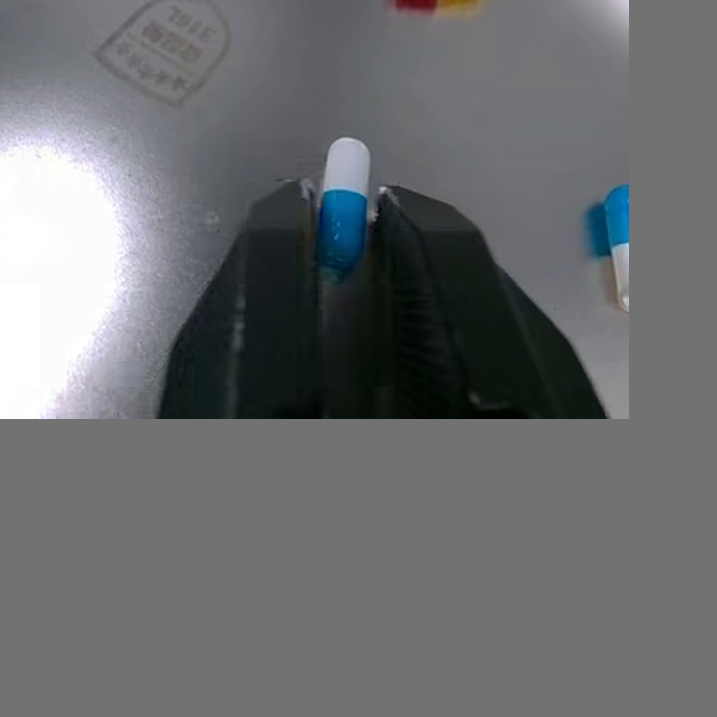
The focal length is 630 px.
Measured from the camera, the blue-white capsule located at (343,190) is 10 centimetres away.
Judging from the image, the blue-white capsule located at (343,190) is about 2 centimetres long.
